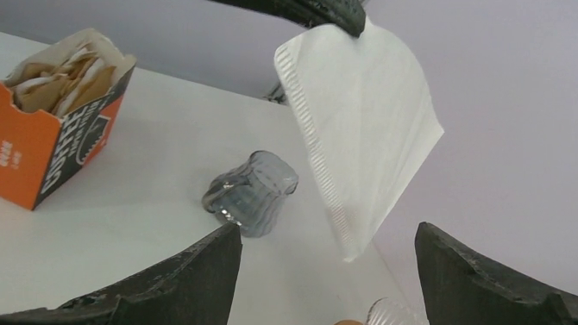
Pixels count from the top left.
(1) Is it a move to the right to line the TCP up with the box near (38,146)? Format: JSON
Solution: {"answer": false}
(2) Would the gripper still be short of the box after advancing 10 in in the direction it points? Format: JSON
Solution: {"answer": false}
